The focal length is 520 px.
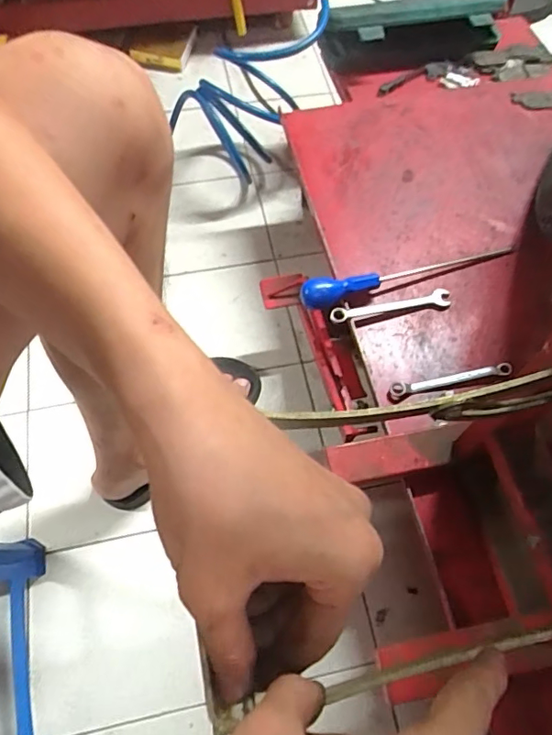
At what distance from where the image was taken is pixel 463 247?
0.628 m

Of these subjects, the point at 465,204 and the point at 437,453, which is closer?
the point at 437,453

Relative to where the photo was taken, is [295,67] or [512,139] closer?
[512,139]

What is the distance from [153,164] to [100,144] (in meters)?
0.048

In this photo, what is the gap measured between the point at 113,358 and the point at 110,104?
0.174 meters

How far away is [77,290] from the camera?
0.189m

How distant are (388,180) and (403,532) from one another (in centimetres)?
45.7

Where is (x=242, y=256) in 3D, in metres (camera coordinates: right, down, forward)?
(-0.055, -0.184, 0.853)

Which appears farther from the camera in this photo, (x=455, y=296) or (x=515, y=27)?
(x=515, y=27)

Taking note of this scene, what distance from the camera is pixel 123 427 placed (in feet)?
1.716

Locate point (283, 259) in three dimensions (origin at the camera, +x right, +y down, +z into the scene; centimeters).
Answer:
(1.3, -17.7, 84.8)

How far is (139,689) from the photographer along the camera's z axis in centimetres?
58.5

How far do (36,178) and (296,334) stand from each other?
0.596 meters

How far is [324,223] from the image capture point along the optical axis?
0.662 m

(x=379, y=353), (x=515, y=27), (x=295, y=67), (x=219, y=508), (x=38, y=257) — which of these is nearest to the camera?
(x=219, y=508)

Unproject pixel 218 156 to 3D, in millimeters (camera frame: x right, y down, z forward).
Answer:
(-104, -383, 939)

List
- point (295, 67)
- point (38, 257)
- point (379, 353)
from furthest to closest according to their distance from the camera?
1. point (295, 67)
2. point (379, 353)
3. point (38, 257)

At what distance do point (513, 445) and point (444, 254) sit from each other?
294 mm

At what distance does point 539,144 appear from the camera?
68.5 centimetres

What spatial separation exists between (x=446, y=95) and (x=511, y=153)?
0.148 metres

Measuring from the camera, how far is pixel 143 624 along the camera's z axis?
0.609 meters

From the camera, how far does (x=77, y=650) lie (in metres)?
0.604

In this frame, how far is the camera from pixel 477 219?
2.124 ft
